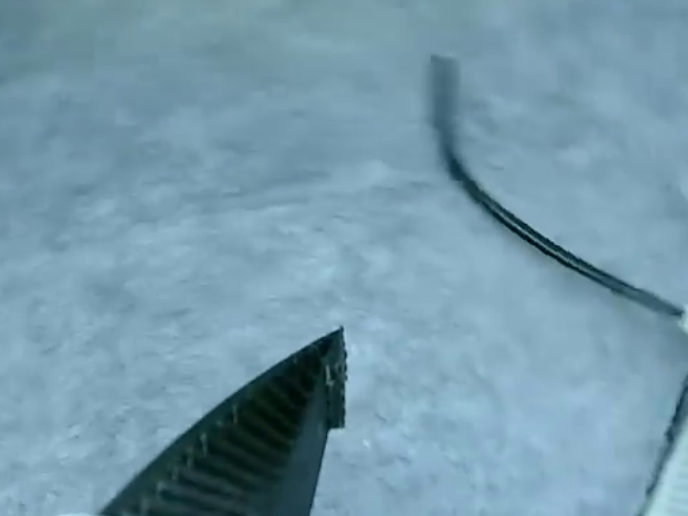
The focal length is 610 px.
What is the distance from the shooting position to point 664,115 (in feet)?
0.61

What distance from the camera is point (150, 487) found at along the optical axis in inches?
3.38

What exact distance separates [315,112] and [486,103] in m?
0.05

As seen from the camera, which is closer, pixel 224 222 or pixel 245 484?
pixel 245 484

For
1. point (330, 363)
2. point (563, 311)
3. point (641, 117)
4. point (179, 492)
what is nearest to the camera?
point (179, 492)

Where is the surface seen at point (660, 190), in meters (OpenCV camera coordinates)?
(0.102, -0.022, 0.193)

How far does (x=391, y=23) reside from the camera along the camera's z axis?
0.611 ft

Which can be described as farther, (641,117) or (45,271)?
(45,271)

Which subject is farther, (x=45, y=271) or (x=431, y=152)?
(x=45, y=271)

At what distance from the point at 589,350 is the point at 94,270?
18.0cm

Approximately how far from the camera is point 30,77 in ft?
0.67

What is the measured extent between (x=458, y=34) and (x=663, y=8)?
6.0 centimetres

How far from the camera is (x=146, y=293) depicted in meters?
0.23

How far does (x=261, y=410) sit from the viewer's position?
10.4 centimetres

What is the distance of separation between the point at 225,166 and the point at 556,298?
4.81 inches

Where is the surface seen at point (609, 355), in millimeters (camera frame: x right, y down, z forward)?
(95, 35, 214)

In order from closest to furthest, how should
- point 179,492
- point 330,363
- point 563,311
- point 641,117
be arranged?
point 179,492, point 330,363, point 641,117, point 563,311

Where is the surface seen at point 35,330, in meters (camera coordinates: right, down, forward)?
(-0.116, 0.028, 0.236)

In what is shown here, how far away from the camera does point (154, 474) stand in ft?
0.29

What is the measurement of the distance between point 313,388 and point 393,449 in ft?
0.45

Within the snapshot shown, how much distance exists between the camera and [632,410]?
22.0cm

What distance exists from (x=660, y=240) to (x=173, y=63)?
0.553 feet

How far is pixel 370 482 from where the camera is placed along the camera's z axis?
243 mm
